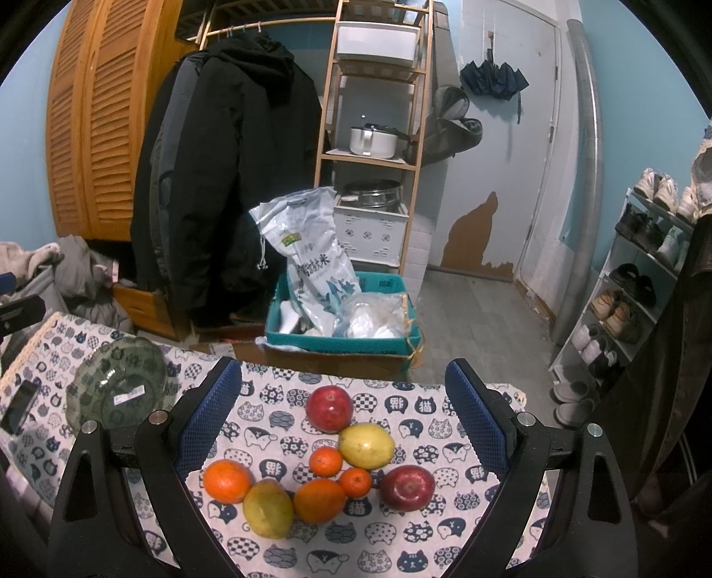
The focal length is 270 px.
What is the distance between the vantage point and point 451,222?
1576mm

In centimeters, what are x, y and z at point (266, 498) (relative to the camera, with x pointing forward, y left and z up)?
(23.8, 8.9, -24.3)

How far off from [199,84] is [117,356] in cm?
66.3

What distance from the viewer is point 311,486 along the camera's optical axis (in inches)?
10.49

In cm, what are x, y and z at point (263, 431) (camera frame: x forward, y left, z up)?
(36.6, 12.3, -21.9)

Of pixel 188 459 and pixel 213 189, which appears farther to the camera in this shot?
pixel 213 189

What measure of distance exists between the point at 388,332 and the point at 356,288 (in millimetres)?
174

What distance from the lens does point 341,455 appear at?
33.0cm

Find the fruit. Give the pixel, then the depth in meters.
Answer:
(327, 467), 0.308 meters

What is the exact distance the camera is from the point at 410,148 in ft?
2.71

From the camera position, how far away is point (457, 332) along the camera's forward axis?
1.22 m

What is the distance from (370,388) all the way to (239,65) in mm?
816

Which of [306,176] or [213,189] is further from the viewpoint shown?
[306,176]

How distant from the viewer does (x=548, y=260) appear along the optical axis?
139.3 cm

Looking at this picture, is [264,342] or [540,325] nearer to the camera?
[264,342]

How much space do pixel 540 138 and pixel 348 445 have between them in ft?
6.17

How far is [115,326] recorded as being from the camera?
0.82 m

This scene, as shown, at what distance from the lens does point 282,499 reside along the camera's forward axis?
0.806 ft
